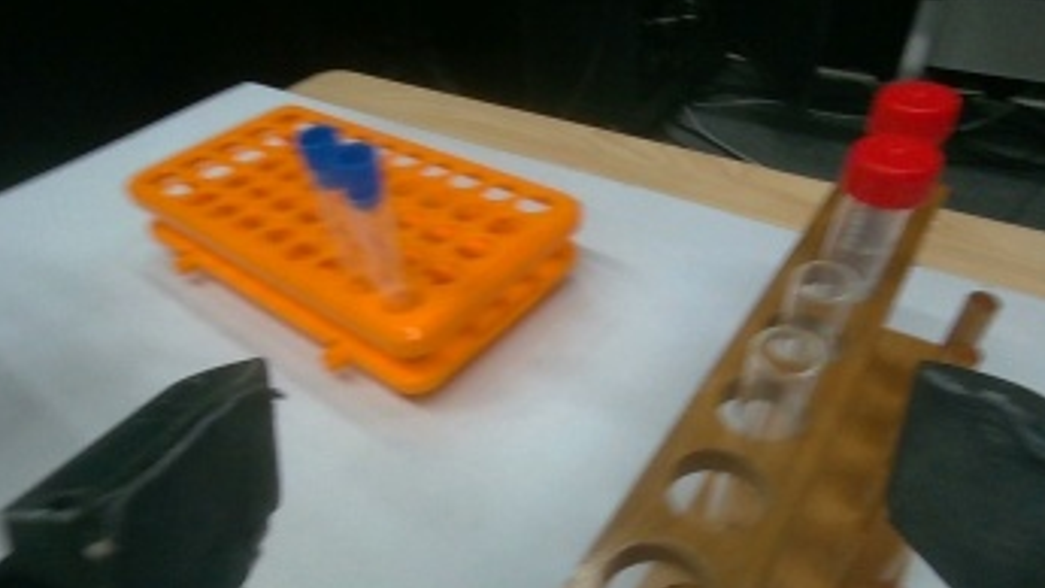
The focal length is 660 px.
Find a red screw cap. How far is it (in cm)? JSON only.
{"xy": [892, 162], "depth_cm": 16.2}
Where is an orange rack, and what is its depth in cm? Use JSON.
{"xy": [486, 222], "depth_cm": 31.2}
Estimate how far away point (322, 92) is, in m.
0.62
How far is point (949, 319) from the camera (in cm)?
30.6
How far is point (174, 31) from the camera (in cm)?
112.6
